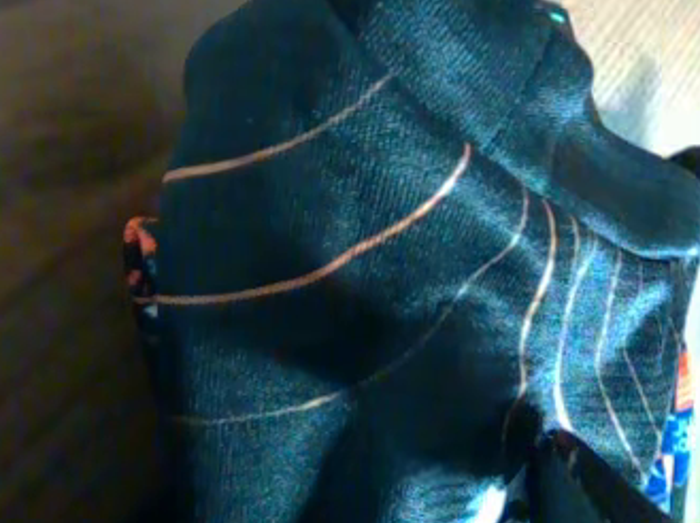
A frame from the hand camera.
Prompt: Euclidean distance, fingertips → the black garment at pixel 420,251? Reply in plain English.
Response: I'd put it at 1.6 inches.

